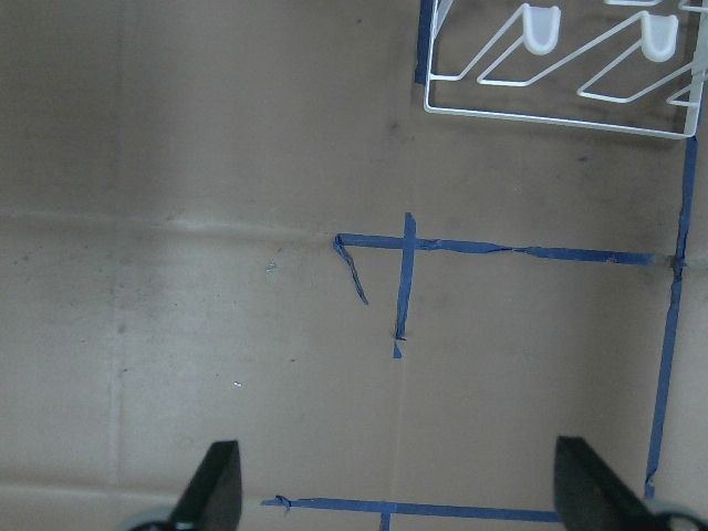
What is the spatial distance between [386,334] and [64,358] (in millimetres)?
284

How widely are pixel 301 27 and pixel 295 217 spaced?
158mm

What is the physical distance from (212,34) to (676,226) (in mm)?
430

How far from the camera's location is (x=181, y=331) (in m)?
0.451

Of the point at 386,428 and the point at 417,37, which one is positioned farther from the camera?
the point at 386,428

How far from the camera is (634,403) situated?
462 mm

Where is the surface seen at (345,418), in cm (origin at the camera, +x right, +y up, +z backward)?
(-1.0, -13.7, -45.9)

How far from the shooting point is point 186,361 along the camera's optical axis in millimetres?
453

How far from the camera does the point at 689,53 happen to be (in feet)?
1.420

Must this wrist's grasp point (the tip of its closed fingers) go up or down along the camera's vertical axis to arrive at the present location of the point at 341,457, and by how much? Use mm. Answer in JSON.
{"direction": "down", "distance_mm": 115}

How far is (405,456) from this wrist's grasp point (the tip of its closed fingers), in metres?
0.325

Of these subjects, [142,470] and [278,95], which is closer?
[278,95]

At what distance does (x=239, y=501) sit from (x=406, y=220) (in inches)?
12.84

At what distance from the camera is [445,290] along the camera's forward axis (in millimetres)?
450

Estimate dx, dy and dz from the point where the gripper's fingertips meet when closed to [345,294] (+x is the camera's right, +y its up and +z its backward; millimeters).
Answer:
(-21, 32, -290)

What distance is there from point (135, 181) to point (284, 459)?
0.906 ft

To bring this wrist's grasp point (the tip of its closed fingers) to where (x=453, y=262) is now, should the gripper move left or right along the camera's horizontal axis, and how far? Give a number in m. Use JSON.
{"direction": "right", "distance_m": 0.072}

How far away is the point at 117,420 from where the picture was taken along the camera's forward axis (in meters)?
0.457

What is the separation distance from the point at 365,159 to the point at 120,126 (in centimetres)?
20.9

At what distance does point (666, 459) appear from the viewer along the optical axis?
1.530 ft

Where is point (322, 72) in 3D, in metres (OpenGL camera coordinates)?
(-0.028, 0.162, -0.433)

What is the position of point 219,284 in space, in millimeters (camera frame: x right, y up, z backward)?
(-119, -17, -448)

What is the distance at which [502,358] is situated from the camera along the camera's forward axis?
1.498 ft

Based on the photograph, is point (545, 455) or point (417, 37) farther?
point (545, 455)

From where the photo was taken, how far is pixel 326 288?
44.9 cm
